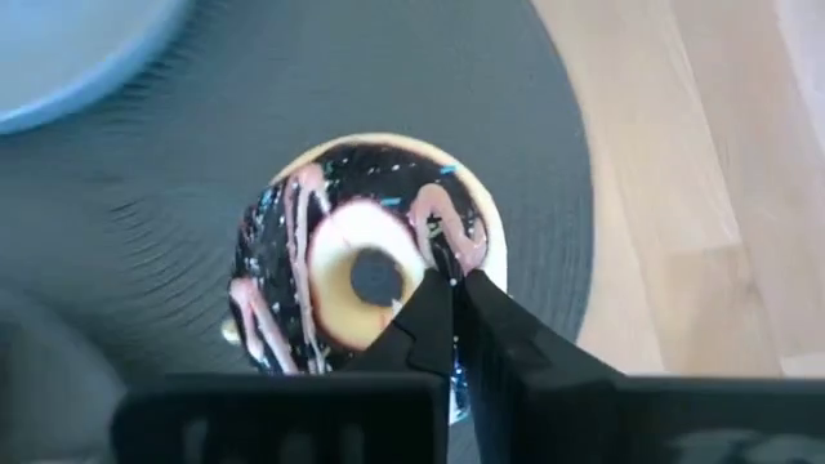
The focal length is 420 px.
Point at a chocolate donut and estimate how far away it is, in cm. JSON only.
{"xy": [369, 263], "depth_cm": 11.0}
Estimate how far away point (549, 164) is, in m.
0.172
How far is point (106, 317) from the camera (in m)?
0.148
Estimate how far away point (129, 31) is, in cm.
16.2
